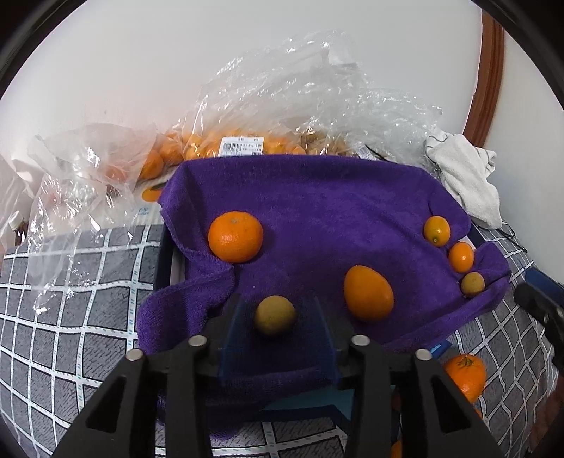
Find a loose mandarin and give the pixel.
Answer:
(465,377)

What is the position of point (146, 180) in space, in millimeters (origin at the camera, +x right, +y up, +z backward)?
(-175, 85, -239)

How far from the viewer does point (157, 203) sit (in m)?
0.206

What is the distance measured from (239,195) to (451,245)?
24.7 cm

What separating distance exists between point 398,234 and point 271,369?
0.586 feet

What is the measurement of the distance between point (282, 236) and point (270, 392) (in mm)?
126

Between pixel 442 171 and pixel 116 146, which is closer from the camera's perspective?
pixel 116 146

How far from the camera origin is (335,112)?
288 millimetres

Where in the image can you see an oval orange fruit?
[368,293]

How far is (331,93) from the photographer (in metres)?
0.282

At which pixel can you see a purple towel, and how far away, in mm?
[334,211], 214 mm

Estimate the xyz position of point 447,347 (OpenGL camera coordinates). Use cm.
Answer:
(14.2, -8.6, -12.4)

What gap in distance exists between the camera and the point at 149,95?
241 mm

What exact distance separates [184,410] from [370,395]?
0.054m

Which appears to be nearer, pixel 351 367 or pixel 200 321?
pixel 351 367

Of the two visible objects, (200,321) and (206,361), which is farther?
(200,321)

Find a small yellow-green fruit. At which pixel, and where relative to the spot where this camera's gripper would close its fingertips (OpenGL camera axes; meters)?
(275, 315), offset (-0.001, -0.005, 0.014)

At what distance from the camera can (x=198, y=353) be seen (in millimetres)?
68

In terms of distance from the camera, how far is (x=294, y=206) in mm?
212

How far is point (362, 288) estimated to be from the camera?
0.127 meters

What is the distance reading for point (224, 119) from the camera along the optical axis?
25.7 cm
